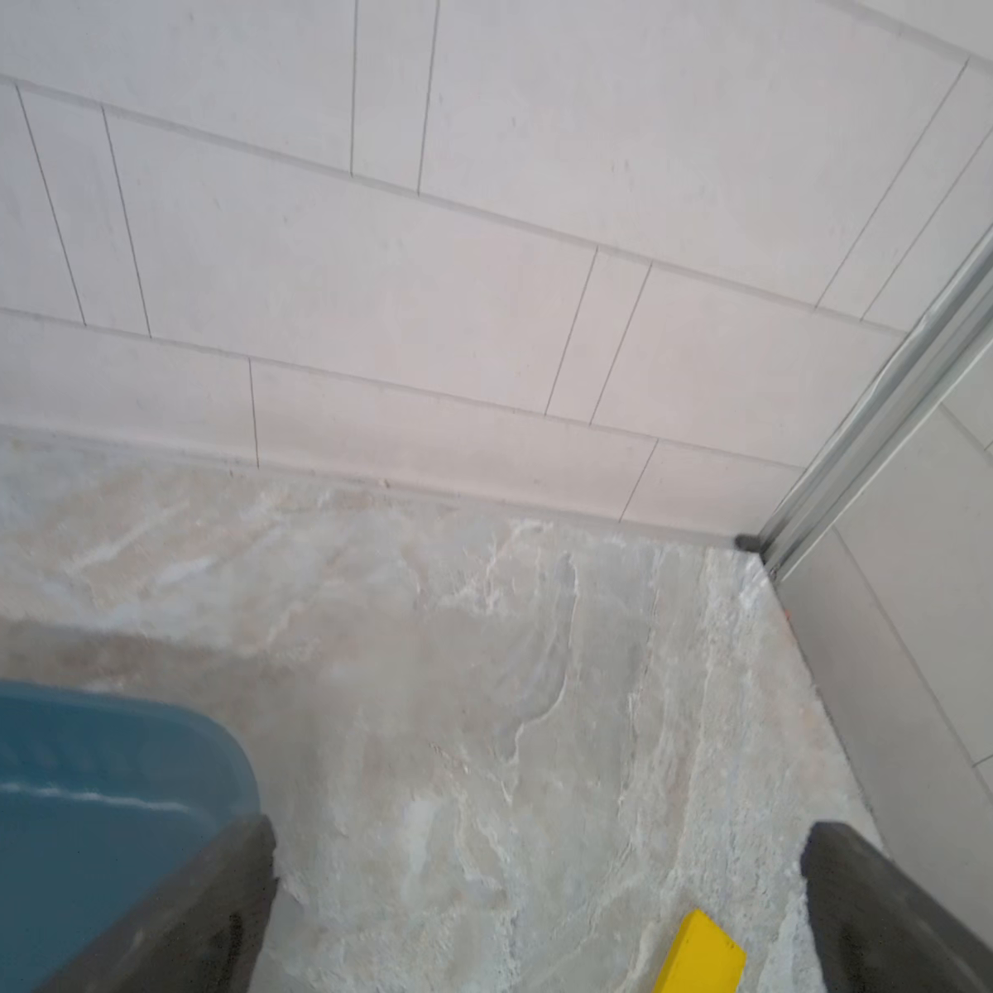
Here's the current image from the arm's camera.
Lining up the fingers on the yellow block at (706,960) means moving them 8.2 centimetres right and 21.0 centimetres down.
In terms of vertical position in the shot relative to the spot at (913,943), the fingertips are further up.
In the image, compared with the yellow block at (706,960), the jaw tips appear higher.
